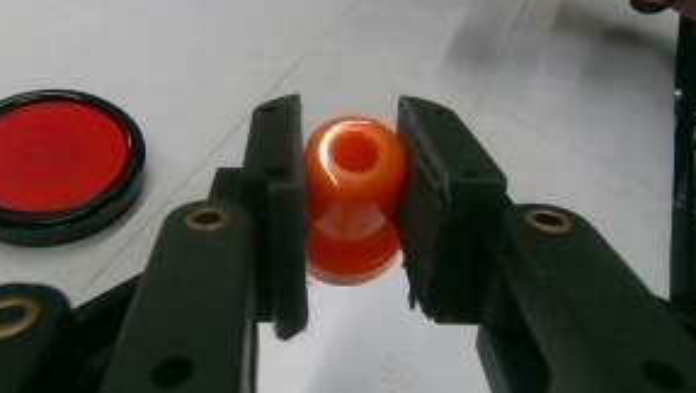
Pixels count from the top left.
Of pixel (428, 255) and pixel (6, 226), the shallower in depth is pixel (428, 255).
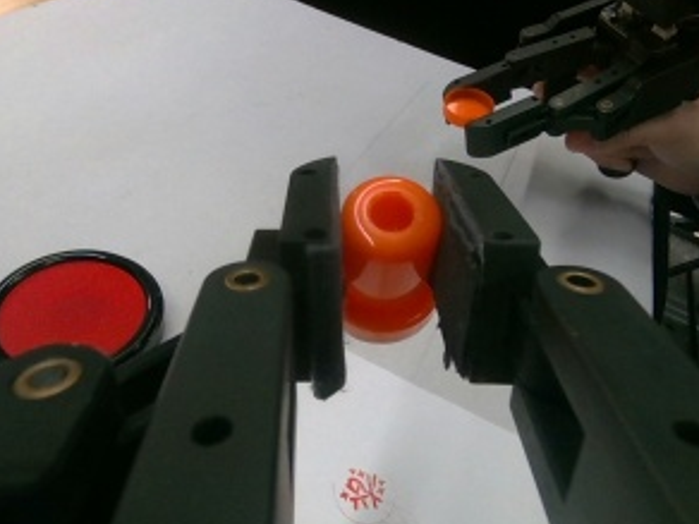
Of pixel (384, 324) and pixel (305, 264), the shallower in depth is pixel (305, 264).
